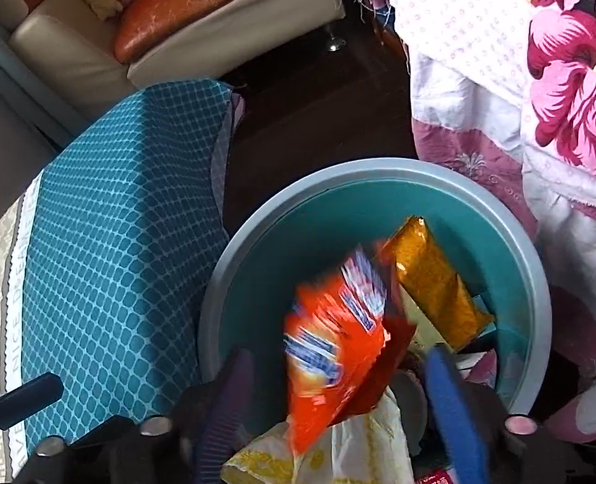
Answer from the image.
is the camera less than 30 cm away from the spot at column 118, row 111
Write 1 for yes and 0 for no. 0
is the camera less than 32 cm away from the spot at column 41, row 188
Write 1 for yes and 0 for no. 0
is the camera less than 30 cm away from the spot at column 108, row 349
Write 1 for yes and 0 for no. 1
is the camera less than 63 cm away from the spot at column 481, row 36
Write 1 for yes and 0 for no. 1
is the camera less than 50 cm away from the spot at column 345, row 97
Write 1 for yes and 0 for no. 0
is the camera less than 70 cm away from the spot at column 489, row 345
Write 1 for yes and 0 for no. 1
